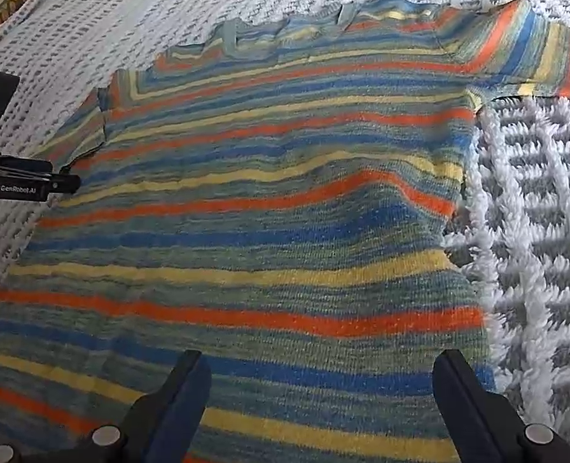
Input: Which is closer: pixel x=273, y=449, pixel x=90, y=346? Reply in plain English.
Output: Pixel x=273, y=449 is closer.
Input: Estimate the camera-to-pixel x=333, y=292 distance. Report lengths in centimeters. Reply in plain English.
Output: Roughly 21.4 cm from the viewpoint.
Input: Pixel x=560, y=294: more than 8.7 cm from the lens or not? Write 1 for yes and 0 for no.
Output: 1
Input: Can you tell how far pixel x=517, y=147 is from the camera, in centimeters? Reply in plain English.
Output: The camera is 24.4 cm from pixel x=517, y=147.
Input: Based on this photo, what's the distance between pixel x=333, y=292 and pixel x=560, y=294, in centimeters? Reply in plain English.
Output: The distance is about 12.7 cm.
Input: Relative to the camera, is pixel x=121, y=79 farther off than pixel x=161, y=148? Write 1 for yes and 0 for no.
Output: 1
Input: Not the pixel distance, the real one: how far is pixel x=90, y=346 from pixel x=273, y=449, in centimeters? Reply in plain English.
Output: Somewhere around 15.3 cm.
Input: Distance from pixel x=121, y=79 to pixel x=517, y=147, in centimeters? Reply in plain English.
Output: approx 54.5 cm
